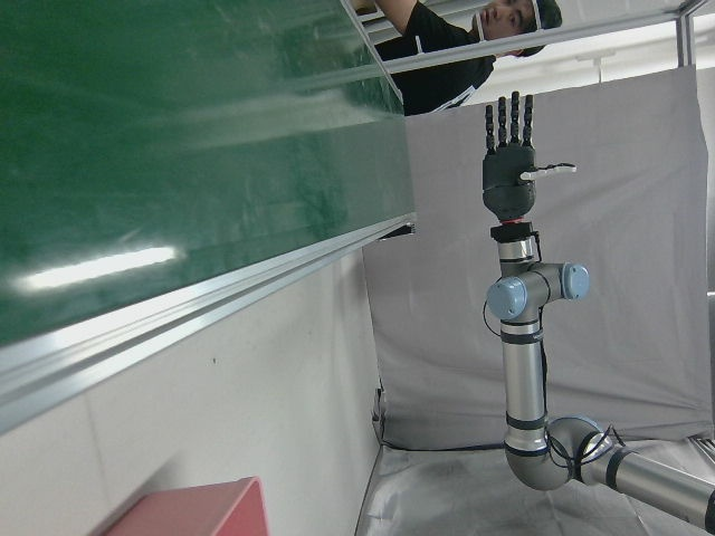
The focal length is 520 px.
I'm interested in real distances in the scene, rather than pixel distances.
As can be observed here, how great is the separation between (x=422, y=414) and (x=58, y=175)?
1.555m

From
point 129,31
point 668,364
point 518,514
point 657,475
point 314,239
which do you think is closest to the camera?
point 129,31

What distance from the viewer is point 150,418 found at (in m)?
0.488

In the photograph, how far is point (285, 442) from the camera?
805 millimetres

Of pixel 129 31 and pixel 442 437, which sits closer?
pixel 129 31

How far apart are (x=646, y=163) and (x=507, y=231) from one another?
0.549 meters

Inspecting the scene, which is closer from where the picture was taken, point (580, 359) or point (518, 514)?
point (518, 514)

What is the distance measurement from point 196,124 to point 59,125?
0.081 metres

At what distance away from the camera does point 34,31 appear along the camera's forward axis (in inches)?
5.36

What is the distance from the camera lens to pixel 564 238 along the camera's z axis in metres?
1.446

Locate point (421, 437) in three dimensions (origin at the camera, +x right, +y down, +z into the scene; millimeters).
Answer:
(192, 521, 1586)

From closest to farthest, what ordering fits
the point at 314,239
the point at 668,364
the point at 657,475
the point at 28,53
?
the point at 28,53
the point at 314,239
the point at 657,475
the point at 668,364

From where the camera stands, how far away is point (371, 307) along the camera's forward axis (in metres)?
1.590

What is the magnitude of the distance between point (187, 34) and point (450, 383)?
146.2 cm

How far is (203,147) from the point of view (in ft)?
0.730

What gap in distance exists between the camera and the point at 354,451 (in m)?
1.215

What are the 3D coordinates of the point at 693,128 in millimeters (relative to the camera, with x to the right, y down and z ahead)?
(869, -362, 1336)

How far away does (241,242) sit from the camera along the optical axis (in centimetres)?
24.9

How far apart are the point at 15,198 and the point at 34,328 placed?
0.106ft

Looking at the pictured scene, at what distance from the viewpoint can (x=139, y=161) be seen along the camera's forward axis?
0.574 ft

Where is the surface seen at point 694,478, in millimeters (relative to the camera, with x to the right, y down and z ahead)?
(632, 398, 967)

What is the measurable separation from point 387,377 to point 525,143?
0.830m

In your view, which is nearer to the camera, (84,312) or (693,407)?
(84,312)
